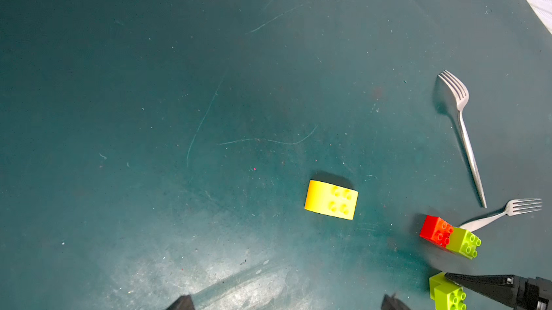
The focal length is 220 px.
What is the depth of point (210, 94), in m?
0.208
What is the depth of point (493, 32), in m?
0.357
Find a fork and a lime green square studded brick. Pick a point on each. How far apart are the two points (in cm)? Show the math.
Fork: at (457, 87), depth: about 31.0 cm
Lime green square studded brick: at (464, 244), depth: about 29.7 cm
Offset in the image plane: about 20.4 cm
Depth offset = 31.0 - 29.7 = 1.3 cm
Total distance = sqrt(offset in the image plane^2 + depth offset^2) = sqrt(20.4^2 + 1.3^2) = 20.4 cm
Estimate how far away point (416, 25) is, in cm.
29.5
